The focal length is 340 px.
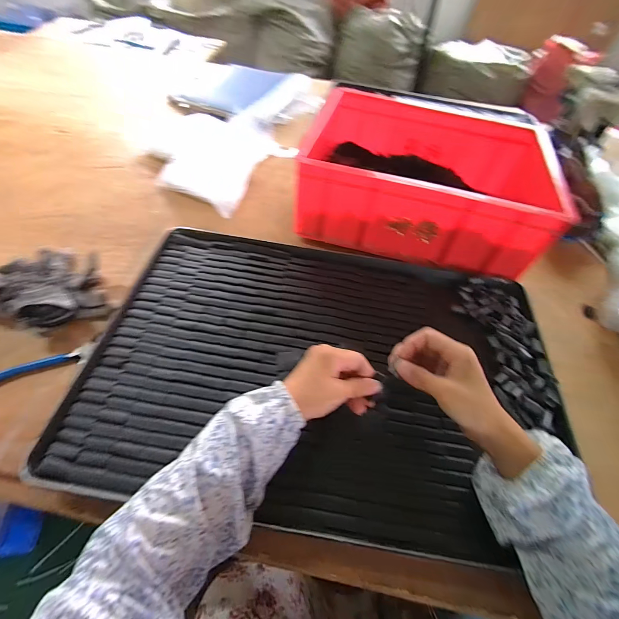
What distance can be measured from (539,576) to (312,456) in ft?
0.779

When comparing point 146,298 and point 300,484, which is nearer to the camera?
point 300,484

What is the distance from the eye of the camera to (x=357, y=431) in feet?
1.299

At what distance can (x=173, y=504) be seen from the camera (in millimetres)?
285

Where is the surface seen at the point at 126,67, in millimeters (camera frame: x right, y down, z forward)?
(-607, -800, 1115)

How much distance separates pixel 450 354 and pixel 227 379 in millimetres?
260

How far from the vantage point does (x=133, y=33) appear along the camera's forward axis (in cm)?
125.6

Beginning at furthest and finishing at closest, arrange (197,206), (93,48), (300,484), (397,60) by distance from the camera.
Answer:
1. (397,60)
2. (93,48)
3. (197,206)
4. (300,484)

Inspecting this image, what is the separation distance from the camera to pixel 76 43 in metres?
1.173

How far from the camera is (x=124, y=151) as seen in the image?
728 millimetres

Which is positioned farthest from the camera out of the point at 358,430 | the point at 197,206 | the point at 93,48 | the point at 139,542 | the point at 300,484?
the point at 93,48

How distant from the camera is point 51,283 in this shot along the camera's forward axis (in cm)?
46.5

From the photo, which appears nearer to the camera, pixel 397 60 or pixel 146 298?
pixel 146 298

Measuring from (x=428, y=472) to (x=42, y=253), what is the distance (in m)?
0.623

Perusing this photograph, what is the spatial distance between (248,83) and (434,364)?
3.533 feet

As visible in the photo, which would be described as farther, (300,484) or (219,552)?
(300,484)

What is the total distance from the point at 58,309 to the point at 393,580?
516mm

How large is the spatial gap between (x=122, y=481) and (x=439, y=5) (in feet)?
7.461

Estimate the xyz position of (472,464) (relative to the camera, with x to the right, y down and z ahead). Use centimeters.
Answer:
(18.3, 17.4, 37.7)

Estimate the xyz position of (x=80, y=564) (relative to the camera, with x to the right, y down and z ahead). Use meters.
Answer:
(-0.182, 0.203, 0.268)

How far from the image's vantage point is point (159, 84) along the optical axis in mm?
1079

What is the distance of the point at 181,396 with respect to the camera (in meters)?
0.402

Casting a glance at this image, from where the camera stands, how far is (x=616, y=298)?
0.548 meters
